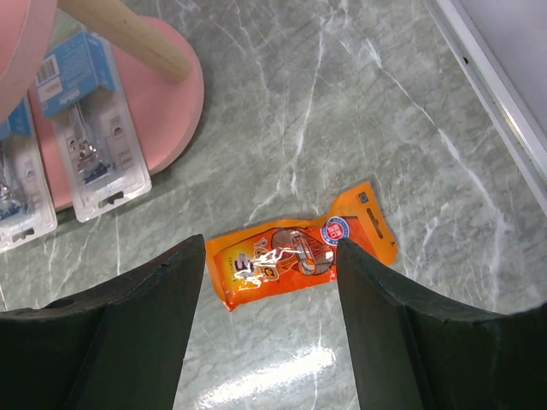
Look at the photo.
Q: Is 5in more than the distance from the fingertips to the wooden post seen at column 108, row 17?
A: no
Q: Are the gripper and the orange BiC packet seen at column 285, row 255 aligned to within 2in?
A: no
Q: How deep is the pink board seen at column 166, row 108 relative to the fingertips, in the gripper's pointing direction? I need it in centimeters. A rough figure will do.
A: 21cm
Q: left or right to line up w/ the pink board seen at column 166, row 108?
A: left
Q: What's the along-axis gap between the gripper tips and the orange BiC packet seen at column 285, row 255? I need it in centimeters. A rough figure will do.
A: 8cm
